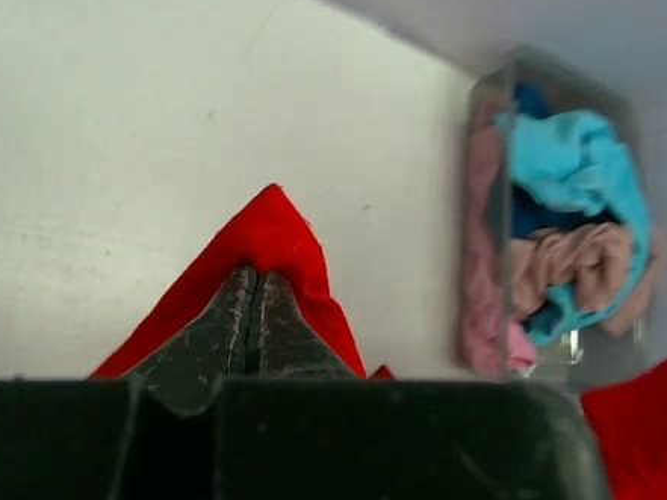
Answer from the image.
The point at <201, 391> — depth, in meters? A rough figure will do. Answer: 0.08 m
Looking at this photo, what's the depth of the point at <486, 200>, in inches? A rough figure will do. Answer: 29 in
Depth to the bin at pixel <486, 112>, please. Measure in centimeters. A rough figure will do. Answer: 75 cm
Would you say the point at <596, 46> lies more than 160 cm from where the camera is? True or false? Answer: false
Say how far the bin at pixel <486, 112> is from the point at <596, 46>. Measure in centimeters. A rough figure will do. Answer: 15 cm
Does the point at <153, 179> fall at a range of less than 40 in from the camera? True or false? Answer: true
